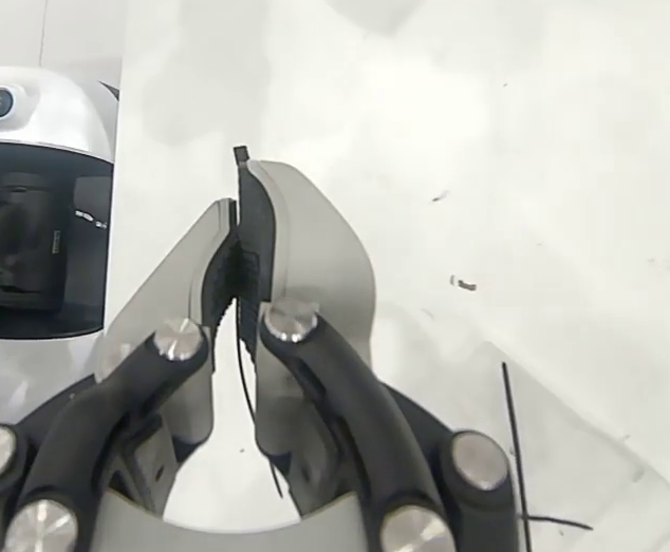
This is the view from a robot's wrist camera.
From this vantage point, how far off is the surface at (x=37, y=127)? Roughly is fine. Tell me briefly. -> The depth is 64cm.
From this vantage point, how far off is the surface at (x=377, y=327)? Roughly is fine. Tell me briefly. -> The depth is 27cm.
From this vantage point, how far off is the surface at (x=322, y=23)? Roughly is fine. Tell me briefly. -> The depth is 27cm.
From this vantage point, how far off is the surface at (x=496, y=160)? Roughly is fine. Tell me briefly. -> The depth is 25cm.
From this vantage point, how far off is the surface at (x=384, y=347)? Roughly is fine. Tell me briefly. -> The depth is 27cm.
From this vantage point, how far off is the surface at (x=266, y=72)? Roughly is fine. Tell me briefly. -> The depth is 27cm.
